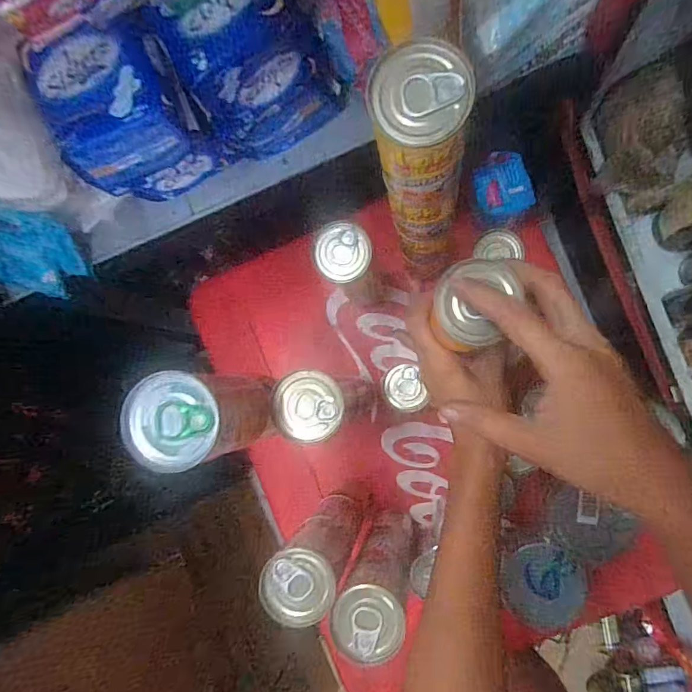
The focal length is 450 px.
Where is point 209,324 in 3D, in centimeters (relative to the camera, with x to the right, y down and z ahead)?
(-16.7, -2.4, 57.8)

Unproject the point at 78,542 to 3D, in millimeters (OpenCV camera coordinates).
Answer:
(-316, 237, 547)

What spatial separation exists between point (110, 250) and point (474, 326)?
0.451 meters

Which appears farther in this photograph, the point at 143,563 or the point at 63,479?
the point at 143,563

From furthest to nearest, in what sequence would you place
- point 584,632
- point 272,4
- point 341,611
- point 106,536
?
point 584,632
point 106,536
point 272,4
point 341,611

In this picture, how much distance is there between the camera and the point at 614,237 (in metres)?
0.540

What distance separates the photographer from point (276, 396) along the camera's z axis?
0.318 metres

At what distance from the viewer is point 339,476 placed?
55.5cm

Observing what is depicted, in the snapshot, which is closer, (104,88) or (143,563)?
(104,88)

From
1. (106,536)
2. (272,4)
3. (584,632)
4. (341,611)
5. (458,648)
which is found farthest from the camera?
(584,632)

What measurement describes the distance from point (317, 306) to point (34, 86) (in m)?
0.333

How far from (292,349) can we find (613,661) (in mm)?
938

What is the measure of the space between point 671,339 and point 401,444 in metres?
0.350

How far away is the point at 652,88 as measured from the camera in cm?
48.2

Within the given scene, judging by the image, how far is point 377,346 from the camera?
559 mm

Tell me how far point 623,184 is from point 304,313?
419 mm

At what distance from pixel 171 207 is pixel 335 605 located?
17.40 inches

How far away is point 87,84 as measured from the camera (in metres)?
0.383

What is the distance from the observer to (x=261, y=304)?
0.592m

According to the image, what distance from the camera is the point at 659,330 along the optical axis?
1.698 feet

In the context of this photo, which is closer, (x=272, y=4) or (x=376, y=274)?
(x=272, y=4)

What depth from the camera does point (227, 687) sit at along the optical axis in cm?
65.6

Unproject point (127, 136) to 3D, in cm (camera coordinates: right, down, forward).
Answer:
(-17.3, -16.6, 39.0)
